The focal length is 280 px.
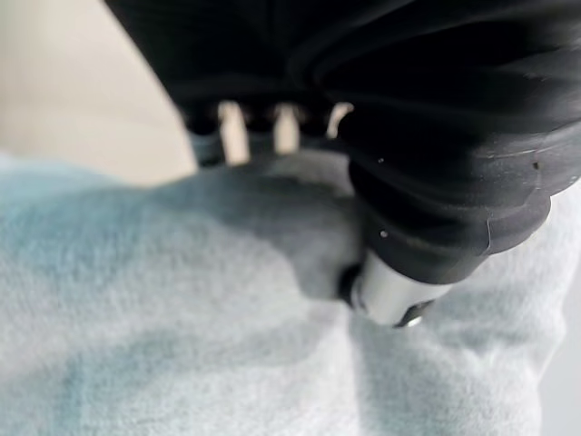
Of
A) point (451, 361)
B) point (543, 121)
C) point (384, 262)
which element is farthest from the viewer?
point (451, 361)

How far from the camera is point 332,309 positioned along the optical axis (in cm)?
9.3

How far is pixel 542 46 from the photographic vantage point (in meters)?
0.041

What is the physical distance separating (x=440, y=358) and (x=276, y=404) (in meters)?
0.057

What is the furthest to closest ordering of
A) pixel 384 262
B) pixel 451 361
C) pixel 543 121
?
pixel 451 361 → pixel 384 262 → pixel 543 121

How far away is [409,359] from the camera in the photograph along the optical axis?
0.099 metres

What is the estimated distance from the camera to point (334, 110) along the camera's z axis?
101 millimetres

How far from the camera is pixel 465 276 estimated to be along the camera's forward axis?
0.220 ft

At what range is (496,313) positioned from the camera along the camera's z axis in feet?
0.321

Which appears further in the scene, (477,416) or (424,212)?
(477,416)

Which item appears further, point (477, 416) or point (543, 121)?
point (477, 416)

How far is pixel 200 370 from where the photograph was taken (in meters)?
0.079

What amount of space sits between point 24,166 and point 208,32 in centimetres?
9.6

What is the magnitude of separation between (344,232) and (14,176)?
0.381 ft

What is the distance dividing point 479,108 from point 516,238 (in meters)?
0.033

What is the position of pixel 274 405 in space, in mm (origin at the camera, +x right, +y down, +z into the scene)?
(-7, 51, 85)

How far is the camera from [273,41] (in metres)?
0.060

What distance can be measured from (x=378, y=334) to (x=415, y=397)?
2.3cm

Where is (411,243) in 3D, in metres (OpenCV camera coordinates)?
(0.025, 0.002, 0.062)

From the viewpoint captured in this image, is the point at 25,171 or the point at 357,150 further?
the point at 25,171

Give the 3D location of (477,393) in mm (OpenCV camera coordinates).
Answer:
(59, 52, 94)

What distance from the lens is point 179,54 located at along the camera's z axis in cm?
7.0

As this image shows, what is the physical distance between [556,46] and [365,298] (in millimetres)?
66
